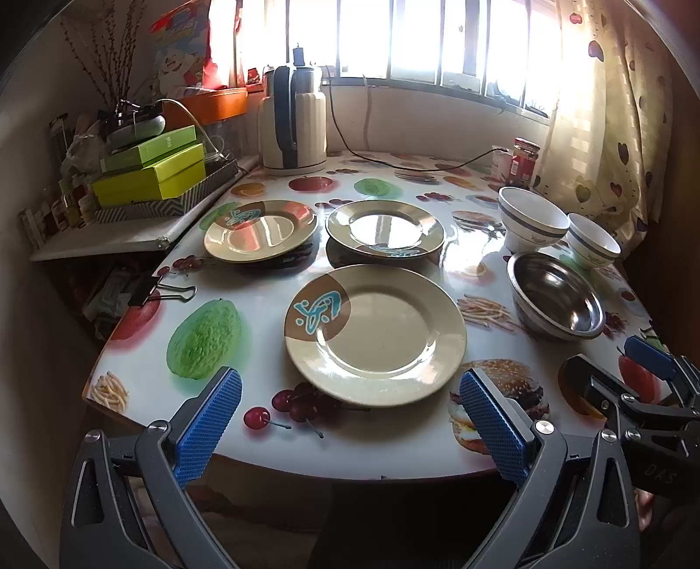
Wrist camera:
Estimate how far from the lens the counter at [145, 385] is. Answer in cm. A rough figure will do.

Approximately 17 cm.

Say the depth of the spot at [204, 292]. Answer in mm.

Approximately 255 mm.

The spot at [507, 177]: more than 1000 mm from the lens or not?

No.

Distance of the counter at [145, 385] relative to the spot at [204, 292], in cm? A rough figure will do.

Approximately 12 cm.

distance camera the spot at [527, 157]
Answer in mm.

Approximately 447 mm.

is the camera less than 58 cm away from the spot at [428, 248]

Yes.

